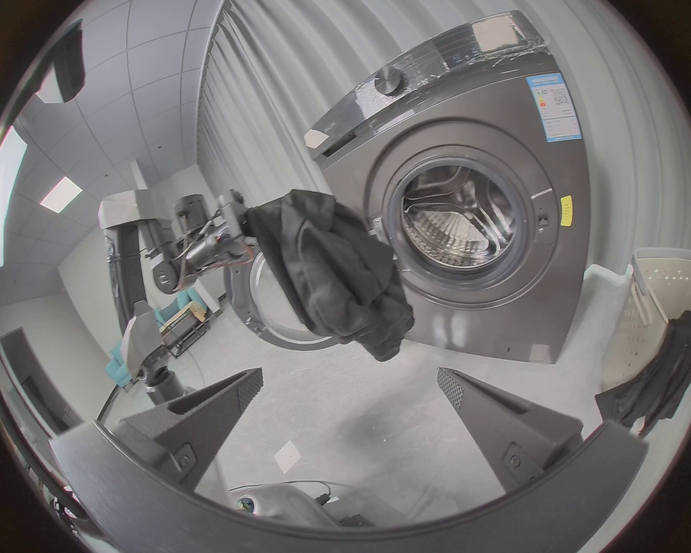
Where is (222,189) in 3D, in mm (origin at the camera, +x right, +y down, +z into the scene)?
(-2090, -1476, 2627)

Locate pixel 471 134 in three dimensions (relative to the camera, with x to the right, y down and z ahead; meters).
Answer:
(0.220, -0.248, 0.238)

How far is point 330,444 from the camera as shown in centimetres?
49.0

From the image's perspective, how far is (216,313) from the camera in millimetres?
2488

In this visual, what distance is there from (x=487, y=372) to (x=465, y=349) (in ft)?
0.349

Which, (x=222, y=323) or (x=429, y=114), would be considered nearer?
(x=429, y=114)

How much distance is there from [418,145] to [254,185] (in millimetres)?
2048

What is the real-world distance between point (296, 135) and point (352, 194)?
995mm

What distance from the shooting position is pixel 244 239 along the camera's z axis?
238 mm

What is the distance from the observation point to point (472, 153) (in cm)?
25.9

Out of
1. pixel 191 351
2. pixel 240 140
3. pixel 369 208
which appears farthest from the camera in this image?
pixel 191 351

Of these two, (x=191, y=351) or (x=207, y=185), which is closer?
(x=191, y=351)

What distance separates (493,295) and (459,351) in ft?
0.894

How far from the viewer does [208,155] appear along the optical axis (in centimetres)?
231.7

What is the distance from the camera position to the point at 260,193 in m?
1.844

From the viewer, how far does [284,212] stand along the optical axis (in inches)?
8.82

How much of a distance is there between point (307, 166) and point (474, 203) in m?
1.093

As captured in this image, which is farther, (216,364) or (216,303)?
(216,303)

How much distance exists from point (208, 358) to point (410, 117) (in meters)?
2.219

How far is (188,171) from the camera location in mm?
2851

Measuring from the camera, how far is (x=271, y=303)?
1.655ft

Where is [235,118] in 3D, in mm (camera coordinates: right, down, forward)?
(-1107, -1582, 1349)

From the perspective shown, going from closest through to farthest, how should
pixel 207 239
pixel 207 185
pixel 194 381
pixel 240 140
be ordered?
1. pixel 207 239
2. pixel 194 381
3. pixel 240 140
4. pixel 207 185
